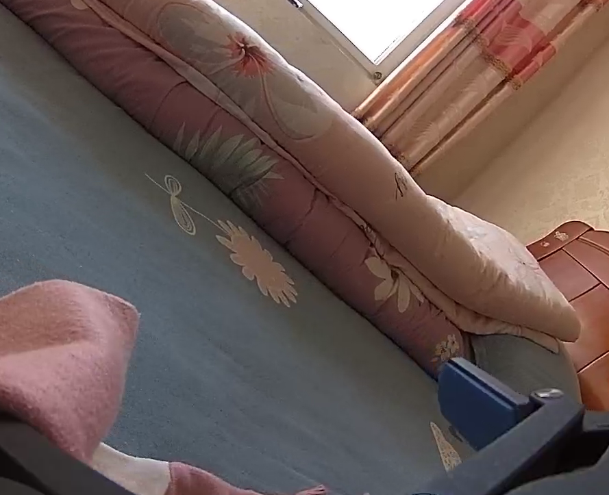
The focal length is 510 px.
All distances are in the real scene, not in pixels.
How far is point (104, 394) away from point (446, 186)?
2569 mm

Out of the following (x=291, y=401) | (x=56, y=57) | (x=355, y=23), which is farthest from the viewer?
(x=355, y=23)

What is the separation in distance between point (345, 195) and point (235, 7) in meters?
1.652

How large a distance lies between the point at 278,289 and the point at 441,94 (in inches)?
75.32

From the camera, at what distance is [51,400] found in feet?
0.306

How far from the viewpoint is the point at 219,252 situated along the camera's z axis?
1.986 feet

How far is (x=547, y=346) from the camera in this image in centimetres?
99.5

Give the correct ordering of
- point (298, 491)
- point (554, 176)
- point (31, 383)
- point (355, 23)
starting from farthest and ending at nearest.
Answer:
point (355, 23) > point (554, 176) > point (298, 491) > point (31, 383)

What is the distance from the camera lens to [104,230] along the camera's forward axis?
44.5cm

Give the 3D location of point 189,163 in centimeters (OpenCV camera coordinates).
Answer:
(-17.8, -13.1, 77.2)

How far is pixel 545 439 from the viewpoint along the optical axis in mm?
76

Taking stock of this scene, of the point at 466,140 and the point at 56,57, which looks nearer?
the point at 56,57

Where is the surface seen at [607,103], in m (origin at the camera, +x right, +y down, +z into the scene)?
(1.435, -0.668, 2.027)

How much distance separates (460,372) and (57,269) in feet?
1.046

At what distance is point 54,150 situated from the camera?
1.545ft

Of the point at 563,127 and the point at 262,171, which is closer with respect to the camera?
the point at 262,171

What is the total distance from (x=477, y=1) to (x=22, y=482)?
2.463 meters

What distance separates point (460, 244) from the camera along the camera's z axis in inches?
35.89

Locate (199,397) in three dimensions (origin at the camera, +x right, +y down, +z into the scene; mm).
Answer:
(-81, 117, 380)

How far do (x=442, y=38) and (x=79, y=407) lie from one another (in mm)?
2353

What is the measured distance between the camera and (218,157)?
761 mm

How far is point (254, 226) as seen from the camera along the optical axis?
80.4 centimetres

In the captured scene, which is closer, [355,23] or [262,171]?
[262,171]
